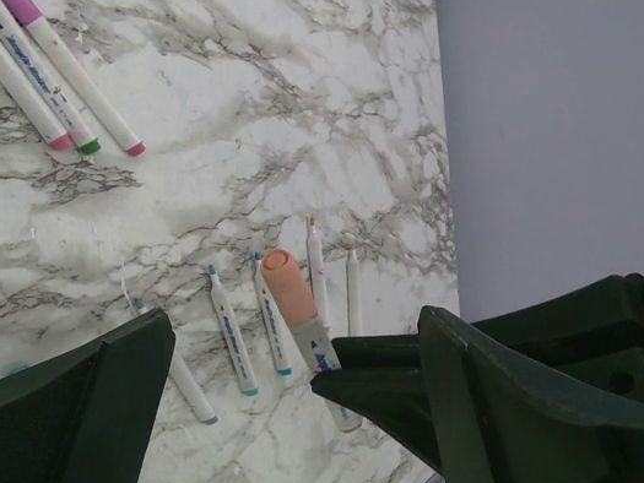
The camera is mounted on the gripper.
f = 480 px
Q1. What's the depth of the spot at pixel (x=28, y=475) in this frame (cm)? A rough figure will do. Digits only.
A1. 7

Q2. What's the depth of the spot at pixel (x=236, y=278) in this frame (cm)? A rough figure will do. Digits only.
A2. 39

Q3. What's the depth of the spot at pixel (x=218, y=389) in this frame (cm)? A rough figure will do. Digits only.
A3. 37

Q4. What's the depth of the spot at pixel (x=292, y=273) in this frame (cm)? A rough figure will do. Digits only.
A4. 16

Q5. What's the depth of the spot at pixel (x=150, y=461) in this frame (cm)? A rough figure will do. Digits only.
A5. 32

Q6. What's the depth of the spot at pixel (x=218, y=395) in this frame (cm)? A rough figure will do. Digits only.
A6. 37

